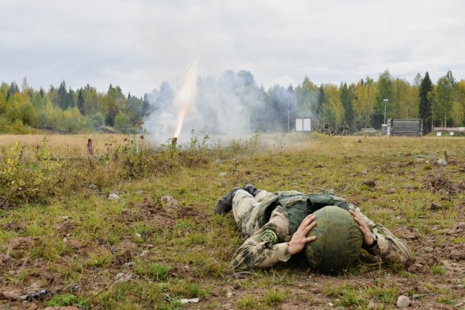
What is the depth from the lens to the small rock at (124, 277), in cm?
412.5
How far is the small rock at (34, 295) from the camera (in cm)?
363.1
